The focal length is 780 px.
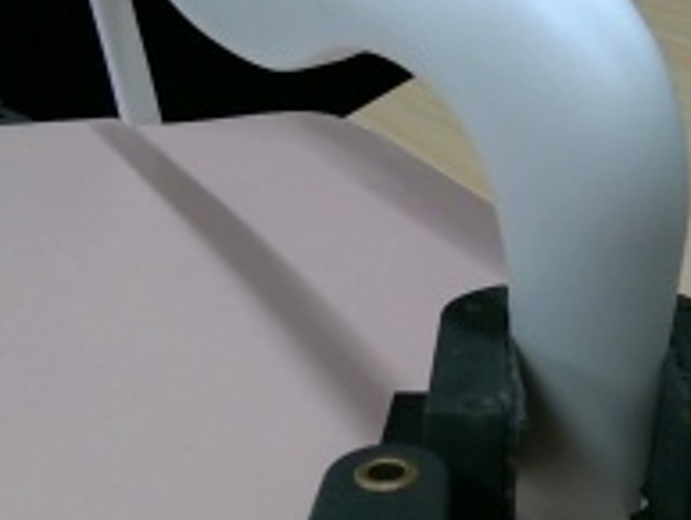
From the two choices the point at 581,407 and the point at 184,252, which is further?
the point at 184,252

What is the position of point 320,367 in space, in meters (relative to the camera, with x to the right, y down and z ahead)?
(-0.004, 0.019, 0.139)

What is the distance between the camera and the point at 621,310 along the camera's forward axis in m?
0.077

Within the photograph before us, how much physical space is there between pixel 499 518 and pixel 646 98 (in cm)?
4.3

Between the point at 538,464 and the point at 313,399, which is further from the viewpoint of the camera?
the point at 313,399

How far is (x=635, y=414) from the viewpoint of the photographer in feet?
0.272

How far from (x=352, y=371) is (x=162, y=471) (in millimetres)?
35

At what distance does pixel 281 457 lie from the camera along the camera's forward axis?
115mm

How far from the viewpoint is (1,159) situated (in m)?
0.229

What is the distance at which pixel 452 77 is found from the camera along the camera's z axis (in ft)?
0.260

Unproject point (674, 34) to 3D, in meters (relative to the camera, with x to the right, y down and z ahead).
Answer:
(0.242, -0.168, 0.549)

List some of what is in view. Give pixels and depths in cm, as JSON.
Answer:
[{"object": "handle", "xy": [553, 69], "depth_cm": 7.0}, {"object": "lid", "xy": [102, 338], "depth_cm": 16.0}]

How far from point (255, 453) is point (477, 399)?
51 mm

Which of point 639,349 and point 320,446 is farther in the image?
point 320,446

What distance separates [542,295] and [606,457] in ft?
0.073

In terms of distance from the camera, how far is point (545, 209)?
0.248 ft

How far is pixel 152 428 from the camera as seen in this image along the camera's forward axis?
0.127 meters

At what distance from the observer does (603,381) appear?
8.1 centimetres
